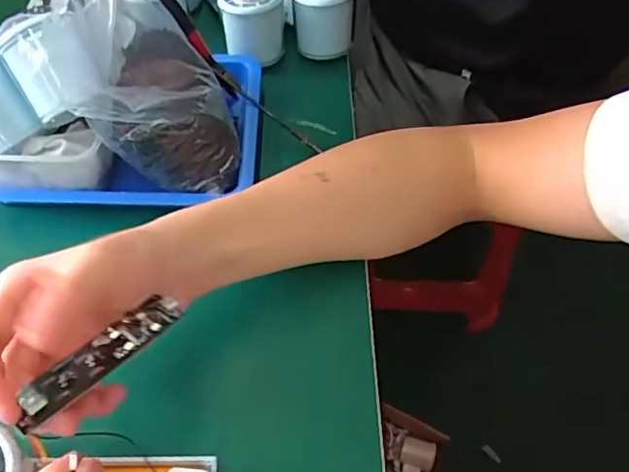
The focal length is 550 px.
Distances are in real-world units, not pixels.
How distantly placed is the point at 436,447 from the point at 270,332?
0.75m

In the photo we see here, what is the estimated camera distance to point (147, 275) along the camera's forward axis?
0.920ft

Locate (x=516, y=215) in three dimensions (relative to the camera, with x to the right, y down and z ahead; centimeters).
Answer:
(13.5, -1.3, 38.6)

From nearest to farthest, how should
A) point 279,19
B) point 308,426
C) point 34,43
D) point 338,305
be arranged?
point 34,43 → point 308,426 → point 338,305 → point 279,19

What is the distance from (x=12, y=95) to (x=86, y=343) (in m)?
0.20

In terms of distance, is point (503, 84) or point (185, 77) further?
point (503, 84)

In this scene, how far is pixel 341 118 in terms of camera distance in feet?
1.59

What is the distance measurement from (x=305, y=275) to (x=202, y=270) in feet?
0.27

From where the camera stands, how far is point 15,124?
361 mm

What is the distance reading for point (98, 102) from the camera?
333 mm

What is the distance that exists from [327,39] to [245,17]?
3.02 inches

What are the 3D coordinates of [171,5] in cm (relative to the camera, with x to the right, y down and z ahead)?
(-10.9, -17.2, 41.3)

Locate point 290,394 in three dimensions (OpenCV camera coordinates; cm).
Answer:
(-1.6, 10.2, 34.5)

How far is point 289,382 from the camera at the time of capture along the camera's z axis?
34.9cm

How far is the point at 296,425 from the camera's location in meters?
0.33

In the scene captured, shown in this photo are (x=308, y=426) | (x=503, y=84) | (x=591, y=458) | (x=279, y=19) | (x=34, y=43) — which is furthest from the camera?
(x=591, y=458)

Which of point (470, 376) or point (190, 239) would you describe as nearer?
point (190, 239)

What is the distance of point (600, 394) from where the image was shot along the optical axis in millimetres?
1034

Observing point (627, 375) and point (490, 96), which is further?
point (627, 375)

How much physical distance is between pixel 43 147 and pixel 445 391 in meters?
0.90

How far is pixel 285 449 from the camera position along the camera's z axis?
1.052ft

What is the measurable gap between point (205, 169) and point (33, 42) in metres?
0.14

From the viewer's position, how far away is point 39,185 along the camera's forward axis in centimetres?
38.6
